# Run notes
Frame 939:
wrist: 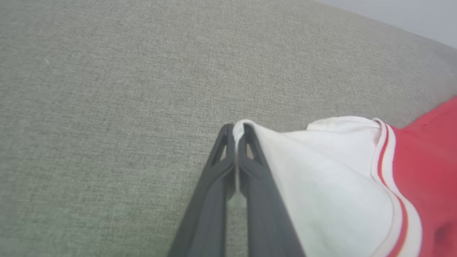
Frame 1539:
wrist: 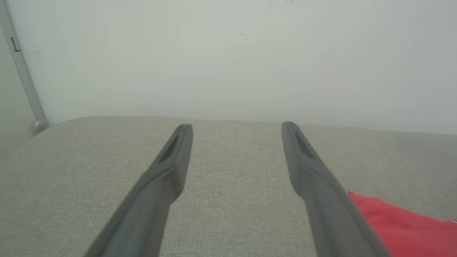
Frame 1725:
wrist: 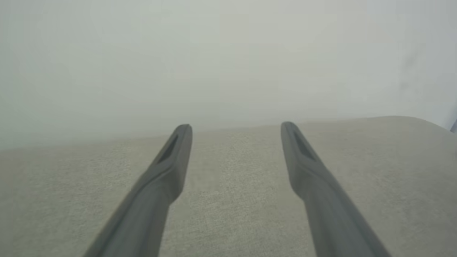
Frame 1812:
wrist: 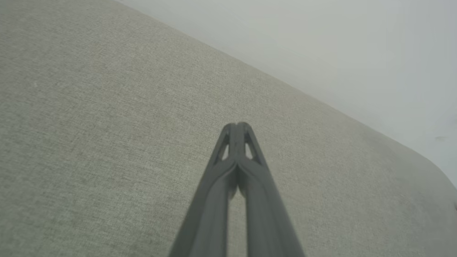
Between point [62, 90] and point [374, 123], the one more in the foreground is point [62, 90].
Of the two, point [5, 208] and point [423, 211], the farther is point [423, 211].
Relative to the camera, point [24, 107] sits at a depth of 19.8 cm.
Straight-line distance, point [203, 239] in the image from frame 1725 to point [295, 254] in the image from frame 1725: 8.9 cm.
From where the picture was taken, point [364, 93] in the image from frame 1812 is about 64.2 cm away.
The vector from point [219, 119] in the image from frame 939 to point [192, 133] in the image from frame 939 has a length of 2.3 cm.
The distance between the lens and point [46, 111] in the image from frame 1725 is 46.8 cm.
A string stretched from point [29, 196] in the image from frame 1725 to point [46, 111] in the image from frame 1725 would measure 27.0 cm.
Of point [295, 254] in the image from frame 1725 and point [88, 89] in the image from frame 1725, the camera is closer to point [295, 254] in the image from frame 1725.
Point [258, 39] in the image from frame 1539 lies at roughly 54.7 cm from the camera.
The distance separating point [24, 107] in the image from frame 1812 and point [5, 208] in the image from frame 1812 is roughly 8.8 cm.
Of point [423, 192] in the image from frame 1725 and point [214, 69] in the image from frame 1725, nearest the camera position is point [423, 192] in the image from frame 1725.
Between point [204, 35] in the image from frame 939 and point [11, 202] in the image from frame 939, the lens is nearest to point [11, 202] in the image from frame 939.
